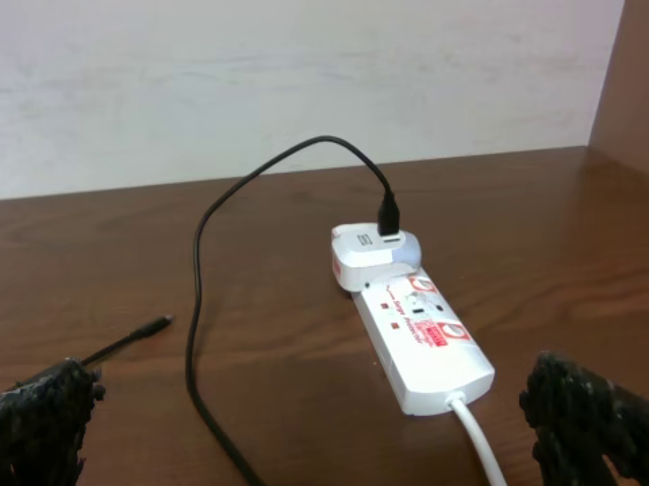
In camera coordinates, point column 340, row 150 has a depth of 62.5 centimetres.
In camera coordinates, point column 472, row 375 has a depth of 27.8 centimetres.
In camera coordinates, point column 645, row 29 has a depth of 58.0 centimetres.
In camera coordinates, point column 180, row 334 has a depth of 34.6 centimetres.
